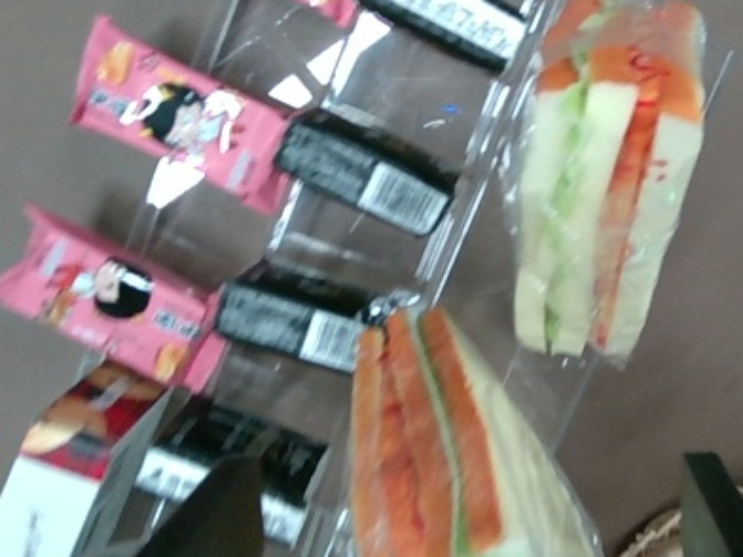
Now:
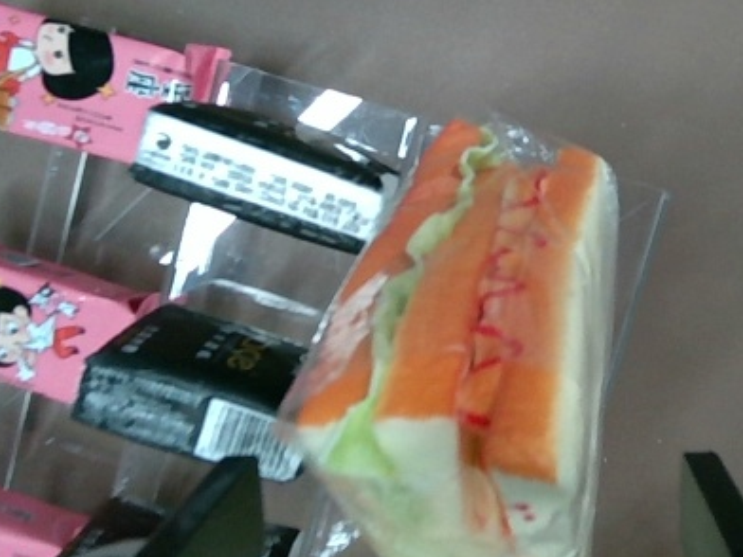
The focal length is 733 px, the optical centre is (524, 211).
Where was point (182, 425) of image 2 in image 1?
[353, 180]
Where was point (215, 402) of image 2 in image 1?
[379, 166]
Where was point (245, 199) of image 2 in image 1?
[424, 15]
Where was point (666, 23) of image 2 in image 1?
out of view
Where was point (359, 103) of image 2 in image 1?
out of view
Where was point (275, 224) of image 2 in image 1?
[441, 39]
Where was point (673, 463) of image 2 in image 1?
[684, 322]
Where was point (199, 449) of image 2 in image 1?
[363, 200]
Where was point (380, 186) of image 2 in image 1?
[523, 20]
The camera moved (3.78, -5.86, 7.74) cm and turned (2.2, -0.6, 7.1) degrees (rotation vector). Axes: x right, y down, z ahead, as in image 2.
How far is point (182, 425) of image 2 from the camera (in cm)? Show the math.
In image 1: (353, 180)
Lens distortion: small
Corrected for the turn = (353, 180) rotated by (-2.2, 0.6, -7.1) degrees = (360, 229)
Parallax in y = 229 − 425 = -196 px
Pixels from centre = 229 − 211 = 18 px
Depth = (focal length × move down − pixels from centre × move ahead) / parallax = (733 × (-5.86) − 18 × 7.74) / (-196) = (-4295.38 − 139.32) / (-196) = -4434.7 / (-196) = 22.6 cm
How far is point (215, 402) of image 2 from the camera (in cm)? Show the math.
In image 1: (379, 166)
Lens distortion: small
Corrected for the turn = (379, 166) rotated by (-2.2, 0.6, -7.1) degrees = (384, 212)
Parallax in y = 212 − 402 = -190 px
Pixels from centre = 212 − 211 = 1 px
Depth = (focal length × move down − pixels from centre × move ahead) / parallax = (733 × (-5.86) − 1 × 7.74) / (-190) = (-4295.38 − 7.74) / (-190) = -4303.12 / (-190) = 22.6 cm
